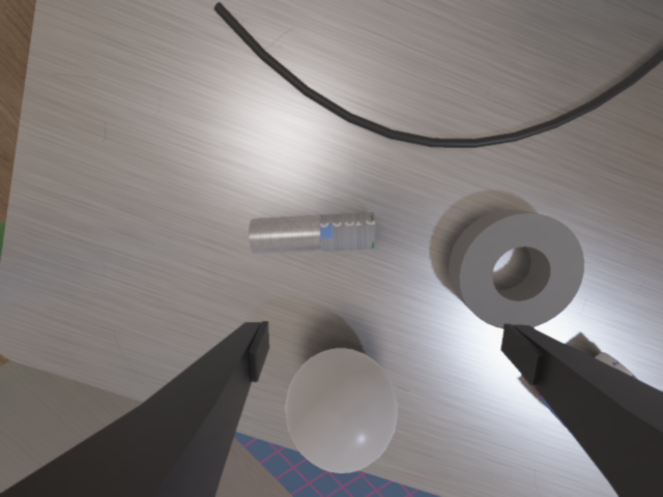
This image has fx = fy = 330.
To aim the arm at the battery at pixel <313, 233>, jog it 29 millimeters left and 21 millimeters up.
Measured left/right from the fingertips, the ball at pixel <341, 410> sits 14 millimeters left.
Along where the gripper points, the separation between its tips and the ball at pixel <341, 410> is 31 millimeters.
The approach-axis offset between the TCP and the roll of tape at pixel <542, 280> is 76 millimeters.
The horizontal and vertical correction to target the spot at <175, 195> is 113 millimeters left and 39 millimeters up.
In the photo, the roll of tape at pixel <542, 280> is found to the right of the gripper.
Reaching the spot at <173, 363> means the fingers travel 126 millimeters left, 73 millimeters down and 90 millimeters forward.
For the fingers to line up with the spot at <357, 291>, the hand should shift 3 millimeters left.
